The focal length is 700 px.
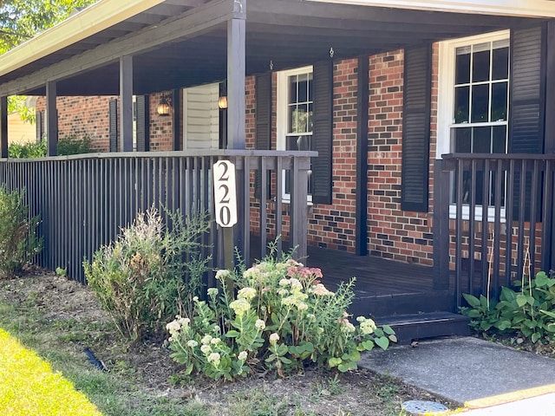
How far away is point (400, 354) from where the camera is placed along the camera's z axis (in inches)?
200

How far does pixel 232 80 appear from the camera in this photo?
5059mm

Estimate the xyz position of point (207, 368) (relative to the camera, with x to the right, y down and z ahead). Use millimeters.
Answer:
(-435, 1003, 4395)

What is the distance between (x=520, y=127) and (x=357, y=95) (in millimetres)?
2308

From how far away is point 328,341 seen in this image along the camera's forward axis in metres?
4.55

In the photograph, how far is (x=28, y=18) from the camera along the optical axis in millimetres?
19703

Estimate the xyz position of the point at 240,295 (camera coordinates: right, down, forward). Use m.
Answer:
(-0.23, 0.55, 4.44)

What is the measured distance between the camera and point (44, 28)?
19.8 metres

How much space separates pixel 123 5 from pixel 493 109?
11.6 ft

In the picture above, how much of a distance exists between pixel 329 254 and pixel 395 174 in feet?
3.94

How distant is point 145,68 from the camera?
8.88m

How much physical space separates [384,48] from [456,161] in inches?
86.9

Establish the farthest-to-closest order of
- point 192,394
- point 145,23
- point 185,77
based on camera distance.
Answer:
point 185,77 > point 145,23 > point 192,394

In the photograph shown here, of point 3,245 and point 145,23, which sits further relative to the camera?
point 3,245

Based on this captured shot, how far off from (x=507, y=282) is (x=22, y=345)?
154 inches

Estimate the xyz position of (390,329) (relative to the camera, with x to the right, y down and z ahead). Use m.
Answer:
(0.82, 0.88, 5.10)

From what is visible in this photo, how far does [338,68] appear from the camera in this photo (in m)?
8.36

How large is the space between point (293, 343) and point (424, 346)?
124 centimetres

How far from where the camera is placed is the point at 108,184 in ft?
23.4

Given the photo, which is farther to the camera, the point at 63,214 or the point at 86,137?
the point at 86,137

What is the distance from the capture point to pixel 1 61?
9.19 meters

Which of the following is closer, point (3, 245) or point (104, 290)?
point (104, 290)

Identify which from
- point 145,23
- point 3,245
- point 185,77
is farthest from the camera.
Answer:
point 185,77
